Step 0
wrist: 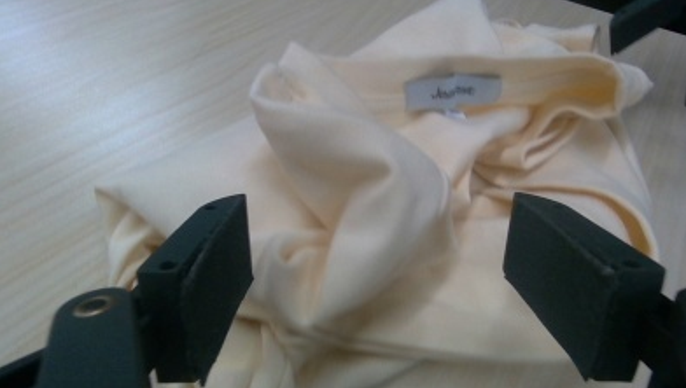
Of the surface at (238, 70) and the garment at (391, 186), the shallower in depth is the garment at (391, 186).
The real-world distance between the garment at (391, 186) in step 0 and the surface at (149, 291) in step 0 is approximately 2.3 inches.
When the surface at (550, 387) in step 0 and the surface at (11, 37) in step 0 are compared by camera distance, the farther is the surface at (11, 37) in step 0.
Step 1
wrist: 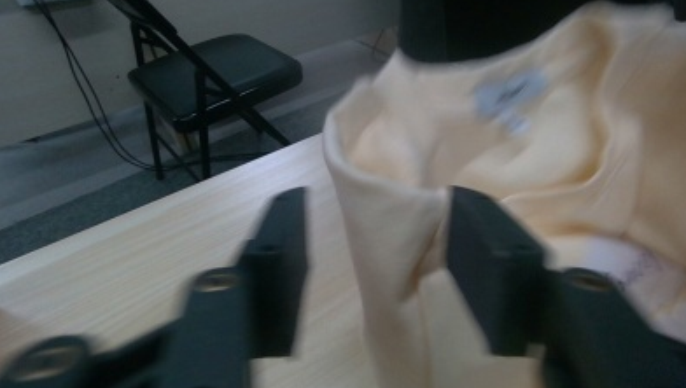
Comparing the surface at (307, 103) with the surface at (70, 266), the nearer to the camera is the surface at (70, 266).
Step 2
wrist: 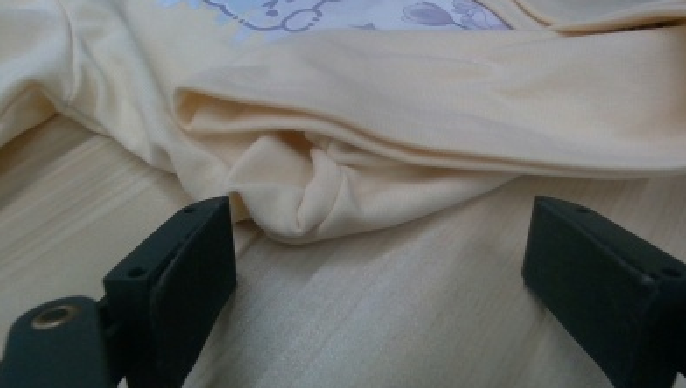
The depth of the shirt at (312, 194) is 3.9 inches.
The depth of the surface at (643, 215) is 4.5 inches.
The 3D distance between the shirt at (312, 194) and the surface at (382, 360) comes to 1.7 inches.
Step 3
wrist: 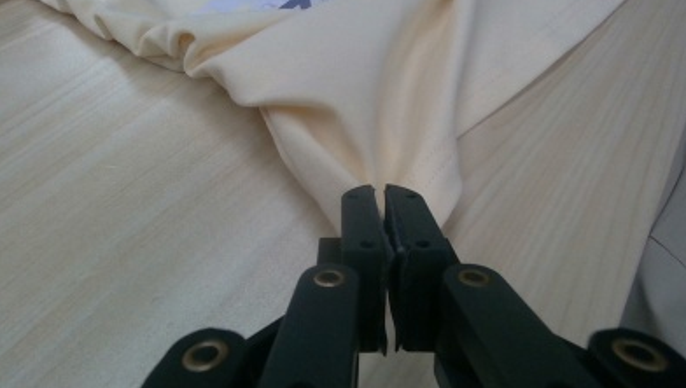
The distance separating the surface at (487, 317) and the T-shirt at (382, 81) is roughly 4.8 inches.
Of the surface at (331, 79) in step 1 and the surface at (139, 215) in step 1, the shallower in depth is the surface at (139, 215) in step 1.
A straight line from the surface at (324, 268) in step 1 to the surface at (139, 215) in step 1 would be 6.1 inches long.
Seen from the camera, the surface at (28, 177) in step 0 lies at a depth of 7.1 inches.
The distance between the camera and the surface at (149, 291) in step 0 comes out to 2.6 inches.
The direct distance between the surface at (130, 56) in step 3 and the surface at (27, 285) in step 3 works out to 4.3 inches.
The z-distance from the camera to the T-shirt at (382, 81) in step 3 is 6.4 inches.
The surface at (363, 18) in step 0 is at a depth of 12.7 inches.
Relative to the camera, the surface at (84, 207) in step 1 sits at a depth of 47.2 inches.
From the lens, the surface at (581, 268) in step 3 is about 5.3 inches away.
